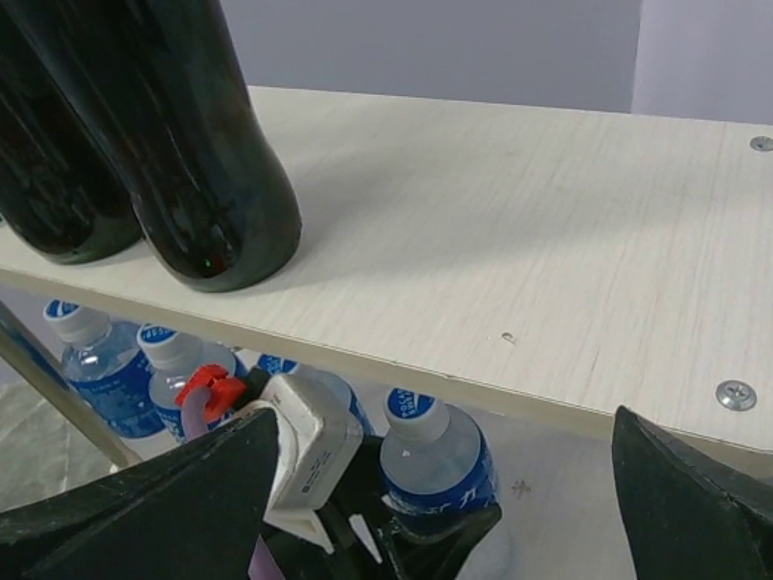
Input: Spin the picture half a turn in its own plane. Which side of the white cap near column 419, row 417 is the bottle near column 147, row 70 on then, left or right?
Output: Right.
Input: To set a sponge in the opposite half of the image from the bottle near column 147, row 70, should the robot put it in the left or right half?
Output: Right.
